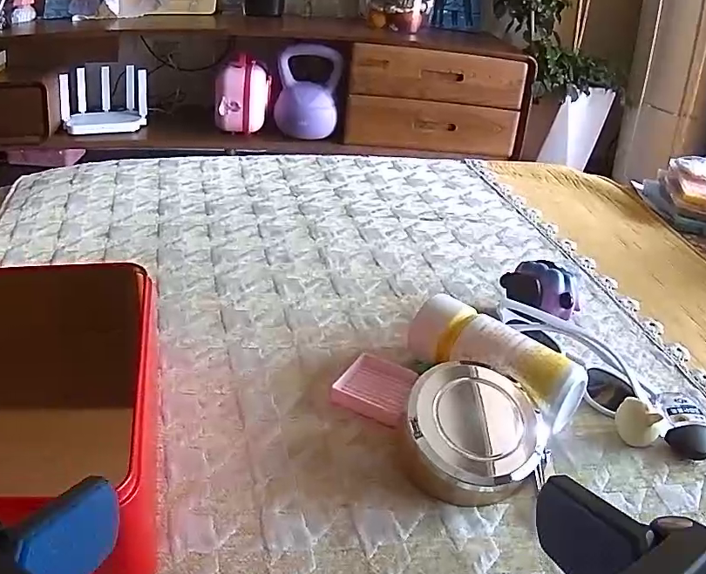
If you measured from the camera, how much farther would point (253, 328) be than point (313, 470)? No need to be exact. 11 centimetres
What's the depth to point (337, 402)? No need to be exact. 37 centimetres
Distance of point (520, 189) from the lens? No need to be exact. 72 centimetres
For this image, determine the depth of point (584, 236). No need to be exact. 62 centimetres
Compare the depth of point (584, 474) and point (398, 153). Which is farther? point (398, 153)
